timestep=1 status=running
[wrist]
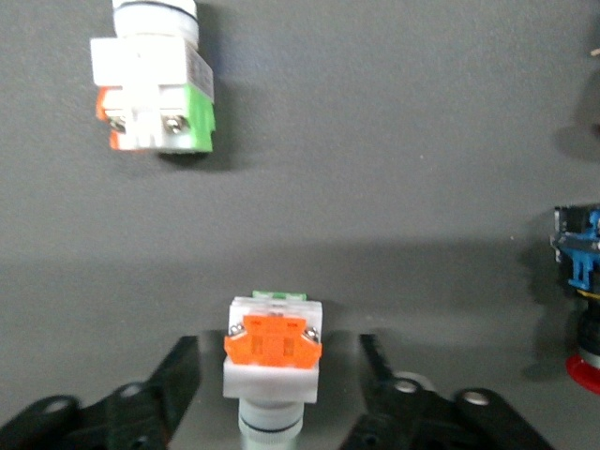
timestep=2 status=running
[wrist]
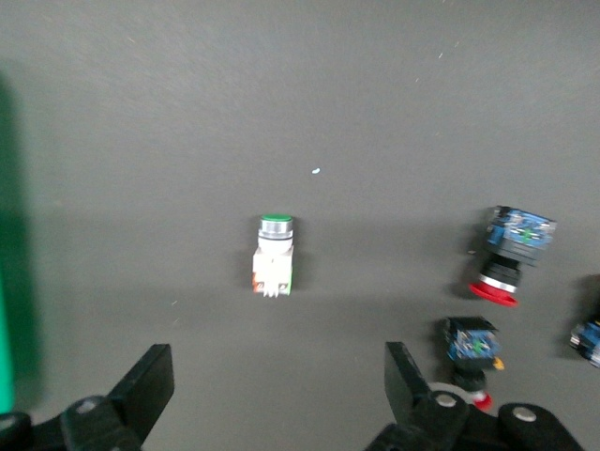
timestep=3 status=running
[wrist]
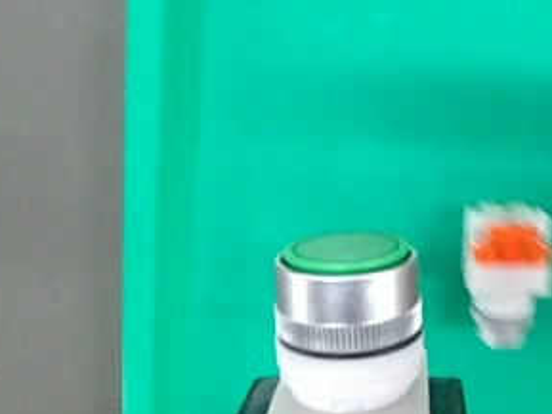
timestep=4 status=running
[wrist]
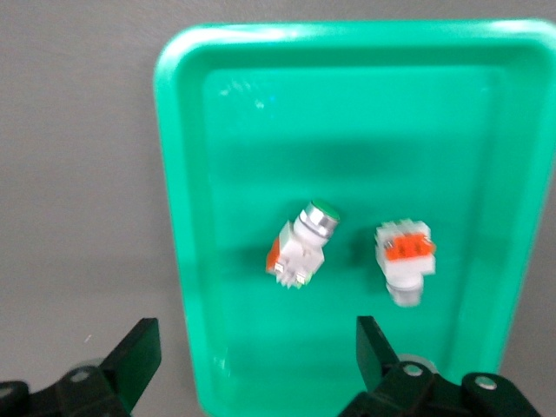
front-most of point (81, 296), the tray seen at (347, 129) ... the tray seen at (347, 129)
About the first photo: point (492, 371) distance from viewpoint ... 16.9 centimetres
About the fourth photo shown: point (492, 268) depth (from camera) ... 26.5 centimetres
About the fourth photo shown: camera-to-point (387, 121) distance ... 24.4 centimetres
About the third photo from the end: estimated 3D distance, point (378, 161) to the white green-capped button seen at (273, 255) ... 11.7 centimetres
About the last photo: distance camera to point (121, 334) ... 31.0 centimetres
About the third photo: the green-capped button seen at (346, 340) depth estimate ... 13.8 centimetres
